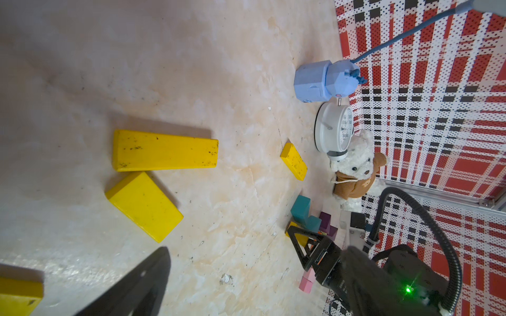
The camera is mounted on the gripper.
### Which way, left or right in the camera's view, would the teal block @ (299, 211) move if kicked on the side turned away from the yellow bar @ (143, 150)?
left

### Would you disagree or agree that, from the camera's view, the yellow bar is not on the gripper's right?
agree

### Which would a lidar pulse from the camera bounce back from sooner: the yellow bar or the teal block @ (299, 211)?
the yellow bar

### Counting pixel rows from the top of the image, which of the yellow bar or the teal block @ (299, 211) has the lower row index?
the yellow bar

